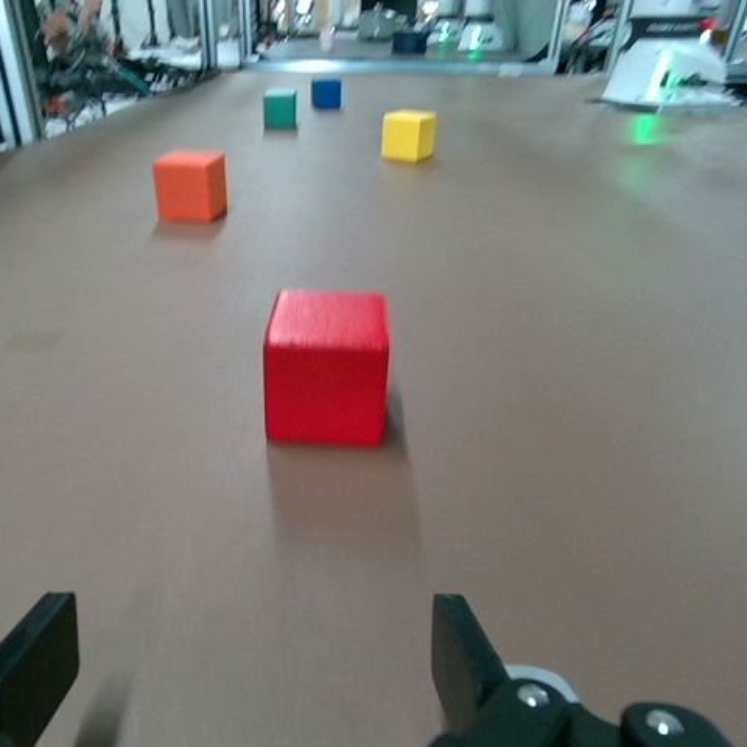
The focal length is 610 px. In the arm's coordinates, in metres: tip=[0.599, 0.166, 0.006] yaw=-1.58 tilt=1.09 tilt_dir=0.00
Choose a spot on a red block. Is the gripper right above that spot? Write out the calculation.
Red block: pixel (326, 357)
Where the gripper would land: (260, 640)
Offset right in the image ≈ 0.024 m
Offset up in the image ≈ 0.096 m
Image right, in the arm's axes = (cos(yaw), sin(yaw)) = (cos(-1.58), sin(-1.58)) = (-0.009, -1.000)
Image up, in the arm's axes = (-sin(yaw), cos(yaw)) = (1.000, -0.009)
Move = offset right × image right + offset up × image up = 0.024 × (-0.009, -1.000) + 0.096 × (1.000, -0.009) = (0.096, -0.025) m
Goal = tip + move = (0.599, 0.166) + (0.096, -0.025) = (0.695, 0.141) m
Length of the move = √(0.096² + (-0.025)²) = 0.099 m
Lined up (within 0.02 m)? 0.099 ≥ 0.02, so no
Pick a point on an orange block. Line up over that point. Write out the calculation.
Orange block: pixel (190, 178)
Where the gripper would land: (260, 640)
Offset right in the image ≈ -0.072 m
Offset up in the image ≈ 0.409 m
Image right, in the arm's axes = (cos(yaw), sin(yaw)) = (cos(-1.58), sin(-1.58)) = (-0.009, -1.000)
Image up, in the arm's axes = (-sin(yaw), cos(yaw)) = (1.000, -0.009)
Move = offset right × image right + offset up × image up = -0.072 × (-0.009, -1.000) + 0.409 × (1.000, -0.009) = (0.410, 0.068) m
Goal = tip + move = (0.599, 0.166) + (0.410, 0.068) = (1.009, 0.234) m
Length of the move = √(0.410² + 0.068²) = 0.416 m
Lined up before the move (within 0.02 m)? 0.416 ≥ 0.02, so no
